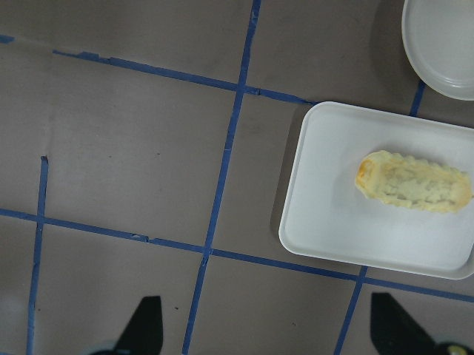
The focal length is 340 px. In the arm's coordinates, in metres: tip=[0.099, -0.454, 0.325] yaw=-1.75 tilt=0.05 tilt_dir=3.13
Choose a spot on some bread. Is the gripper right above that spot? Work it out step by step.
Bread: at (410, 183)
Spot straight below the gripper: (245, 180)
Offset right in the picture ≈ 0.212 m
Offset up in the picture ≈ 0.000 m
Picture right, in the arm's axes = (cos(yaw), sin(yaw)) = (cos(-1.75), sin(-1.75)) = (-0.178, -0.984)
Picture up, in the arm's axes = (-sin(yaw), cos(yaw)) = (0.984, -0.178)
Move = offset right × picture right + offset up × picture up = 0.212 × (-0.178, -0.984) + 0.000 × (0.984, -0.178) = (-0.038, -0.209) m
New position = tip + move = (0.099, -0.454) + (-0.038, -0.209) = (0.061, -0.663) m
Length of the move = √((-0.038)² + (-0.209)²) = 0.212 m
Lined up (within 0.02 m)? 0.212 ≥ 0.02, so no
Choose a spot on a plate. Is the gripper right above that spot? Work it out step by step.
Plate: at (329, 222)
Spot straight below the gripper: (245, 180)
Offset right in the picture ≈ 0.121 m
Offset up in the picture ≈ -0.064 m
Picture right, in the arm's axes = (cos(yaw), sin(yaw)) = (cos(-1.75), sin(-1.75)) = (-0.178, -0.984)
Picture up, in the arm's axes = (-sin(yaw), cos(yaw)) = (0.984, -0.178)
Move = offset right × picture right + offset up × picture up = 0.121 × (-0.178, -0.984) + (-0.064) × (0.984, -0.178) = (-0.085, -0.108) m
New position = tip + move = (0.099, -0.454) + (-0.085, -0.108) = (0.014, -0.562) m
Length of the move = √((-0.085)² + (-0.108)²) = 0.137 m
Lined up (within 0.02 m)? 0.137 ≥ 0.02, so no
